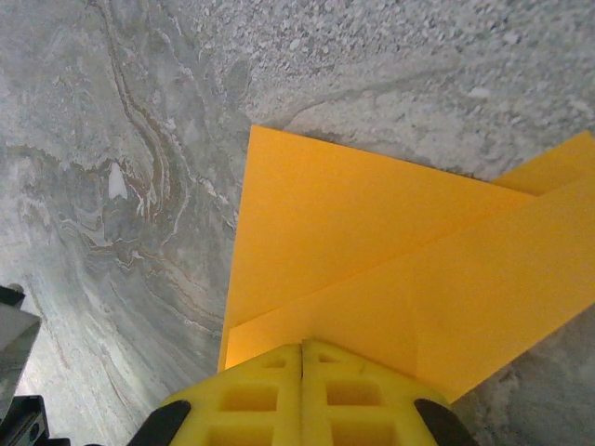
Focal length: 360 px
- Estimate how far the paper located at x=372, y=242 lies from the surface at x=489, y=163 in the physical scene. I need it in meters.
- about 0.028m
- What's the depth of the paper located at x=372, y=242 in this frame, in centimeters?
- about 8.0cm
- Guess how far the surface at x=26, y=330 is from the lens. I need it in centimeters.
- about 8.9cm
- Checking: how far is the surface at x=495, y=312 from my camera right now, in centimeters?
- about 6.3cm
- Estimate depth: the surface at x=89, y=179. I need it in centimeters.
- about 19.7cm
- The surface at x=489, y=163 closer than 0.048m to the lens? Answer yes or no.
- no
